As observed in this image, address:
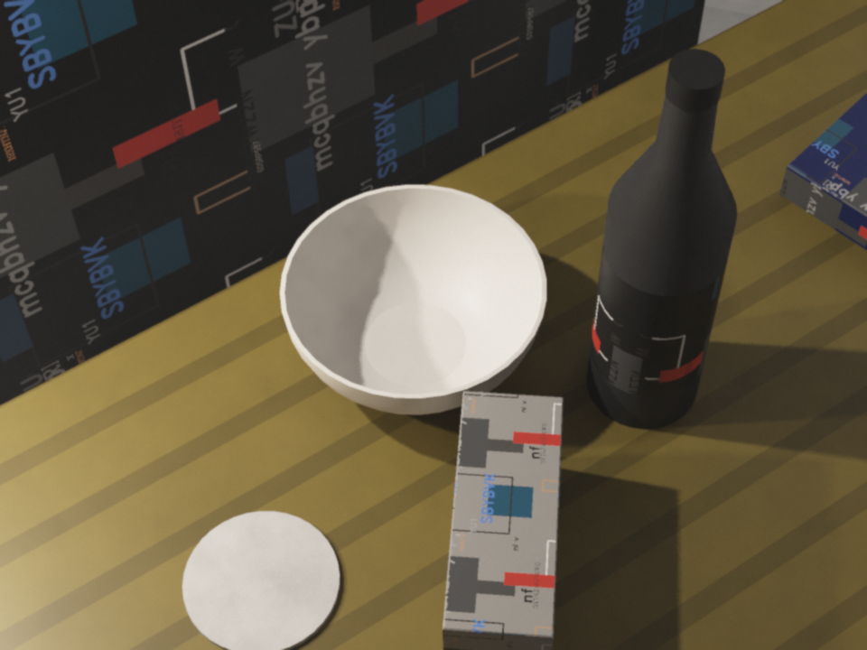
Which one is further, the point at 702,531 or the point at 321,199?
the point at 321,199

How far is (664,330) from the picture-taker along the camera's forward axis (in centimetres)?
96.1

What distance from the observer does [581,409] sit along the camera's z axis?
3.490 feet

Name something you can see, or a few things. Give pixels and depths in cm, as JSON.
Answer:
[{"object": "coaster", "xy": [261, 582], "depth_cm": 98.7}, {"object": "bottle", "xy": [664, 258], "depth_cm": 90.4}]

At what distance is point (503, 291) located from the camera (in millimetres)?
1092

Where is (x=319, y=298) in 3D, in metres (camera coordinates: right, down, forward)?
(-0.079, -0.018, 1.087)

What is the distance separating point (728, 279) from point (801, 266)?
0.055m

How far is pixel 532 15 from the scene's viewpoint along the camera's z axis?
153.9 centimetres

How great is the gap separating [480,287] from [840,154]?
28.6 centimetres

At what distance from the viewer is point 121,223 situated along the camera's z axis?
140.3cm

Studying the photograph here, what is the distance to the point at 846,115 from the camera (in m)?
1.173

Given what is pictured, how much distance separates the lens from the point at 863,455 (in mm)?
1040

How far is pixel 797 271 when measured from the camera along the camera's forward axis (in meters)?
1.130

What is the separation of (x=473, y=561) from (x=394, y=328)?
24.3 cm

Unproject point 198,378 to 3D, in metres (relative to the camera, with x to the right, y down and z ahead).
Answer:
(-0.162, 0.037, 1.082)

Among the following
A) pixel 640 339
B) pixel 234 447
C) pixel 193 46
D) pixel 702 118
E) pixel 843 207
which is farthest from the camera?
pixel 193 46

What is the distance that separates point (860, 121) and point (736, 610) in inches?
15.88

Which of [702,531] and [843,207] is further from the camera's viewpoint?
[843,207]
